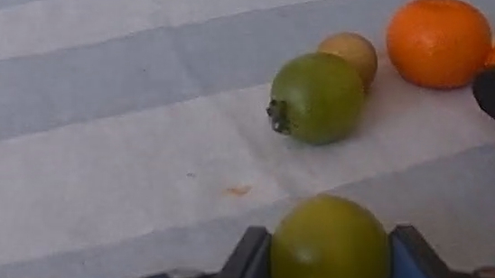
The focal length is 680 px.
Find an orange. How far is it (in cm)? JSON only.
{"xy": [436, 39], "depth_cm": 23.5}
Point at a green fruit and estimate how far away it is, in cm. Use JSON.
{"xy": [331, 246], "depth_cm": 14.1}
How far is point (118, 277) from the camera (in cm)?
17.0
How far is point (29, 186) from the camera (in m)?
0.198
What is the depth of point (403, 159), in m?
0.215
